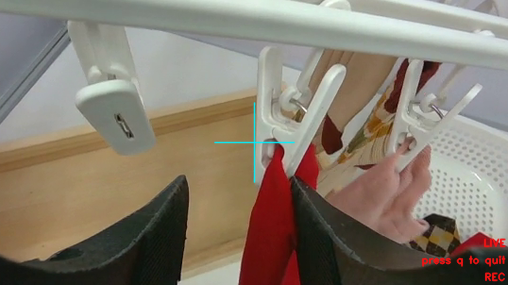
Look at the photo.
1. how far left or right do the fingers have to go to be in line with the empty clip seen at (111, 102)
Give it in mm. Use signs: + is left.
36
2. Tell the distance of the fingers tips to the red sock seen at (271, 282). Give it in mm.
40
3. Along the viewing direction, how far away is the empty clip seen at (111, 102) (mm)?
109
